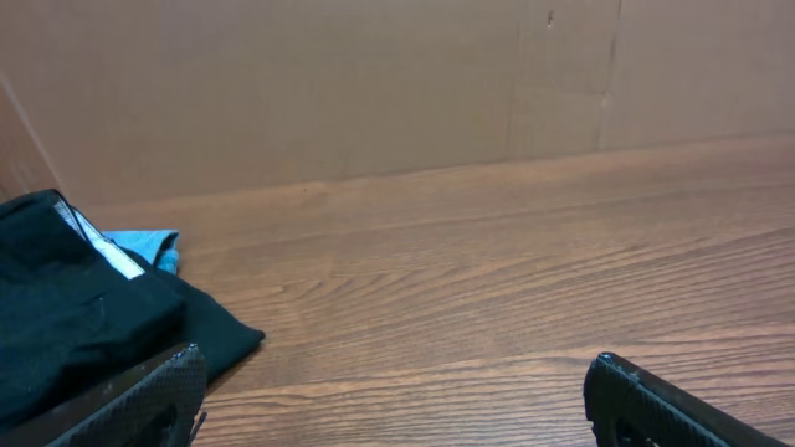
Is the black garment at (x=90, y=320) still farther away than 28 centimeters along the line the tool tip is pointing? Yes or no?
No.

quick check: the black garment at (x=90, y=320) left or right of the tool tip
With the gripper as reference, the black garment at (x=90, y=320) sits to the left.

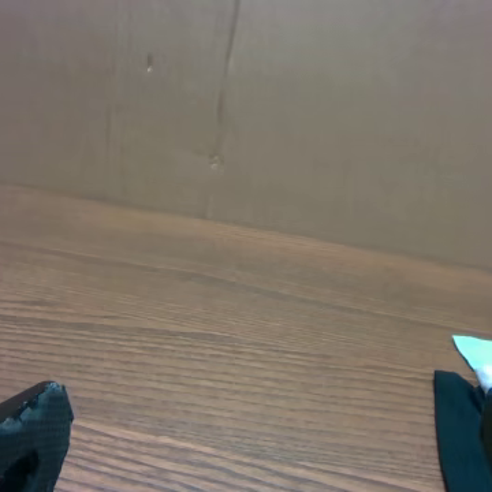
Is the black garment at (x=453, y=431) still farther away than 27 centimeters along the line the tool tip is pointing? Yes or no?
No.

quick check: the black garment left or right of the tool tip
With the gripper as reference, the black garment sits to the right.

